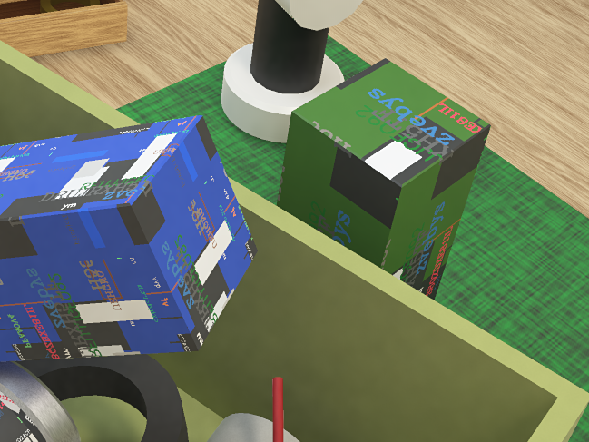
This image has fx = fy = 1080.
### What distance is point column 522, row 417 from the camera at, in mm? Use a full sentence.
The picture puts point column 522, row 417 at a depth of 476 millimeters.

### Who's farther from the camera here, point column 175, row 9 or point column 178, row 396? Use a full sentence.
Out of point column 175, row 9 and point column 178, row 396, the one further from the camera is point column 175, row 9.

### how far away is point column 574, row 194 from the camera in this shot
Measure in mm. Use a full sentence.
The camera sees point column 574, row 194 at a depth of 1952 millimeters.

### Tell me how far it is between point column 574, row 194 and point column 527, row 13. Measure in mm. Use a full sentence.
The distance of point column 574, row 194 from point column 527, row 13 is about 591 millimeters.

